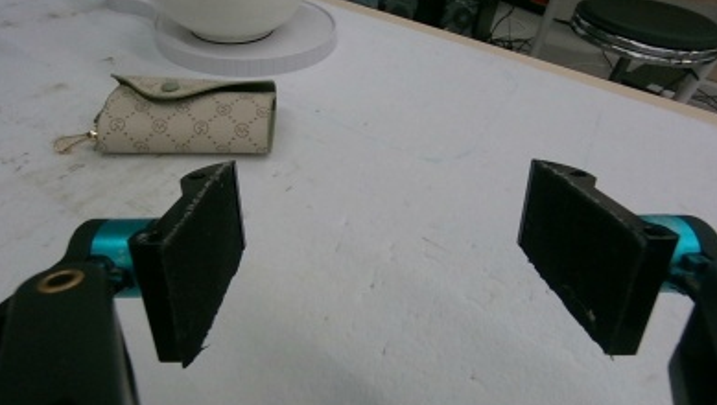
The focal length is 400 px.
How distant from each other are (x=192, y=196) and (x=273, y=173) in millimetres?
154

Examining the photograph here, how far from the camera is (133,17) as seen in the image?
1.295 feet

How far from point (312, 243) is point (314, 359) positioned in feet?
0.202

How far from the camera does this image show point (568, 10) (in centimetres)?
154.7

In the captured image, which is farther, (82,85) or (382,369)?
(82,85)

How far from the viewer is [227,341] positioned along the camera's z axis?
0.163m

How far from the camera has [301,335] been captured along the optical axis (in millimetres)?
167

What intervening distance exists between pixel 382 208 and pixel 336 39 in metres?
0.227

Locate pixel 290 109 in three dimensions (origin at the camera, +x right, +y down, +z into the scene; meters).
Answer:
(-0.050, -0.068, 0.294)

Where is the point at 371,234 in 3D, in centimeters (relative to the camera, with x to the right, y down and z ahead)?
(0.7, 1.7, 21.2)

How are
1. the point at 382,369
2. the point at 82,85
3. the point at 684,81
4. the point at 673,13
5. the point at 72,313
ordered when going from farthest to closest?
the point at 684,81 → the point at 673,13 → the point at 82,85 → the point at 382,369 → the point at 72,313

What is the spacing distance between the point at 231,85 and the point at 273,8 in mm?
100

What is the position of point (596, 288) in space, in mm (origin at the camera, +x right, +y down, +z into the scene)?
(50, 18, 84)

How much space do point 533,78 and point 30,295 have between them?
387mm

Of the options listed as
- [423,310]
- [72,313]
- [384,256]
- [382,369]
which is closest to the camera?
[72,313]

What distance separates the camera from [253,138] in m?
0.240

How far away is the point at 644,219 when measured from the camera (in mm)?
86

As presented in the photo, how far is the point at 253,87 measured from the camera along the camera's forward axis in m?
0.260

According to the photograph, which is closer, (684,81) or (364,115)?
(364,115)

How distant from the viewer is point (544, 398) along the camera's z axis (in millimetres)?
157

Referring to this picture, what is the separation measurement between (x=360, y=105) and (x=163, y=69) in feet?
0.544

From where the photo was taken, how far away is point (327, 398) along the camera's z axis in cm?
15.0

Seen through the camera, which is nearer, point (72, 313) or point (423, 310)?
point (72, 313)
